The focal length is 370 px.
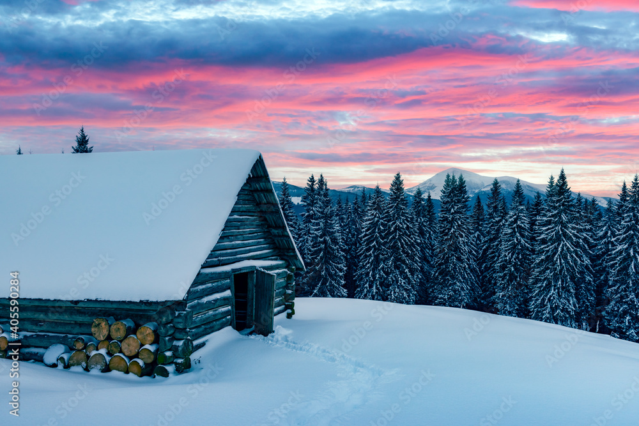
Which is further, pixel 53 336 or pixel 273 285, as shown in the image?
pixel 273 285

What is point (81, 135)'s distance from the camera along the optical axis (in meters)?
51.7

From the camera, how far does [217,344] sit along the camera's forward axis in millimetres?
10297

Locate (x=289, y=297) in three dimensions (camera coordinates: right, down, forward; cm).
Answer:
(-119, 330, 1457)

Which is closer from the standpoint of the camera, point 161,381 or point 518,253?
point 161,381

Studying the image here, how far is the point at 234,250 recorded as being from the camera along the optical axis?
451 inches

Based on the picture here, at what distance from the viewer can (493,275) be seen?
40344 millimetres

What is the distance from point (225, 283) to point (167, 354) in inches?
113

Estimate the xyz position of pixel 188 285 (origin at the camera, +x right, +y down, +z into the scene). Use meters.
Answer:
(-2.97, 1.65, 8.43)

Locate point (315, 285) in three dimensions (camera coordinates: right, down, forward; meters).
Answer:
(-0.44, 7.59, 39.19)

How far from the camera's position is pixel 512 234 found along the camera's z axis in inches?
1484

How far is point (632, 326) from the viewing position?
31.3 m

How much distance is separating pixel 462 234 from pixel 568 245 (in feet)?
30.6

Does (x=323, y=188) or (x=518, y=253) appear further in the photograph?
(x=323, y=188)

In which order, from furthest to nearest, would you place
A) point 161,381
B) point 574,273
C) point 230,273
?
point 574,273 > point 230,273 > point 161,381

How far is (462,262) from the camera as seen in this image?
38.6m

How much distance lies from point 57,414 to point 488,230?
44.9 meters

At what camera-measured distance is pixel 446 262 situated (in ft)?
128

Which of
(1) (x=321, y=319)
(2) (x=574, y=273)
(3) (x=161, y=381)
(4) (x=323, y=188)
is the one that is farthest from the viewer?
(4) (x=323, y=188)

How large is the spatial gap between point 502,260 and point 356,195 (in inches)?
1027

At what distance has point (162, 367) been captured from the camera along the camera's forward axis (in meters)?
8.51

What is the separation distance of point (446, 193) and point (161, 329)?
3765 cm

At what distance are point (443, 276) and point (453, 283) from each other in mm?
1381
